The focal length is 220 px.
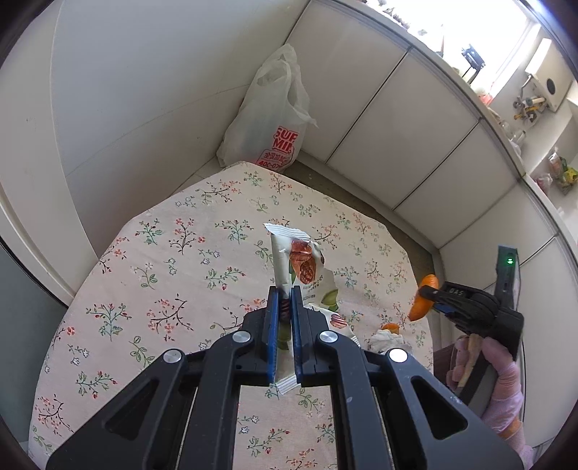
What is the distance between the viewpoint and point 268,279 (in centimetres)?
30.9

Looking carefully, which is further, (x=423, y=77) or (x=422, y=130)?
(x=422, y=130)

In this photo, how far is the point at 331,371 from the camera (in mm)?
62

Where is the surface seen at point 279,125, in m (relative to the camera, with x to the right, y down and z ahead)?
(-0.019, -0.377, 0.671)

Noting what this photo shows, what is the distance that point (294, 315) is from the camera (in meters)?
0.093

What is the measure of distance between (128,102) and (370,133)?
0.833m

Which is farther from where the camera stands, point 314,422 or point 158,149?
point 158,149

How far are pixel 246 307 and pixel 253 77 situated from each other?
2.375 feet

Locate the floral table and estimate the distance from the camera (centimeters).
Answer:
[173, 274], 25.0 centimeters

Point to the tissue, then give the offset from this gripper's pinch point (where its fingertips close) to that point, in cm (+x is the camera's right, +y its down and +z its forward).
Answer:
(388,340), offset (16.0, 12.2, 16.4)

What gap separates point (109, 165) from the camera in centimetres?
28.6

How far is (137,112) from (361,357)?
1.453ft

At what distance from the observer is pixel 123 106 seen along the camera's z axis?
240 millimetres

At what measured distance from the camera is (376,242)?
0.472 m

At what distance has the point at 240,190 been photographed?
38.3cm

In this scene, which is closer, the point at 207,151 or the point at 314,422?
the point at 314,422

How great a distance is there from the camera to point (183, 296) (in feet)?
0.792

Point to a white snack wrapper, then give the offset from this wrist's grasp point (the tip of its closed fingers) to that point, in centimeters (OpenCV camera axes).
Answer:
(300, 268), offset (0.9, -1.7, 0.4)

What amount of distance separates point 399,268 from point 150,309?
1.595 ft

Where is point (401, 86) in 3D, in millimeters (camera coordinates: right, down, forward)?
(434, -568, 601)
